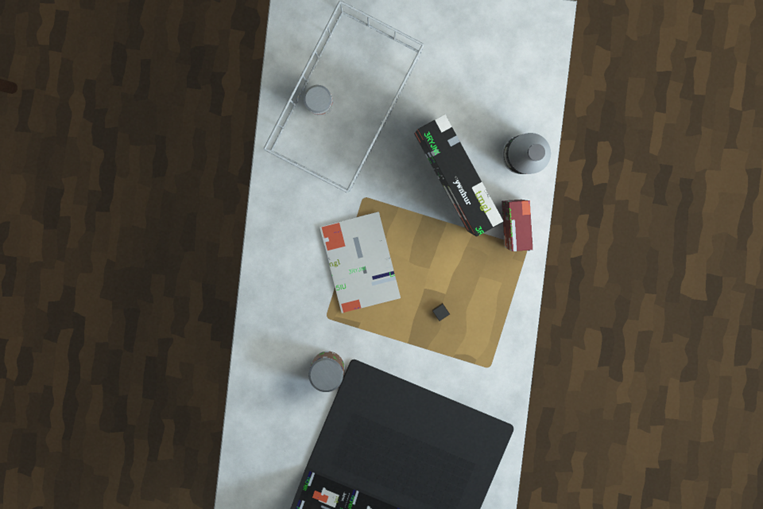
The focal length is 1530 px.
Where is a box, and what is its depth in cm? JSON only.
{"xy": [517, 225], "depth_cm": 284.5}
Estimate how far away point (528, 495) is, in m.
3.730
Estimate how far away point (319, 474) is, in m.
3.020
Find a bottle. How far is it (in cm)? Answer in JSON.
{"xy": [526, 153], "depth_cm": 274.4}
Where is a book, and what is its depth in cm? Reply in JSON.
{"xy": [360, 262], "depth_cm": 300.4}
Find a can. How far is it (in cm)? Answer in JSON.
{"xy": [318, 100], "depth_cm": 286.7}
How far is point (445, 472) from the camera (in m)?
3.026
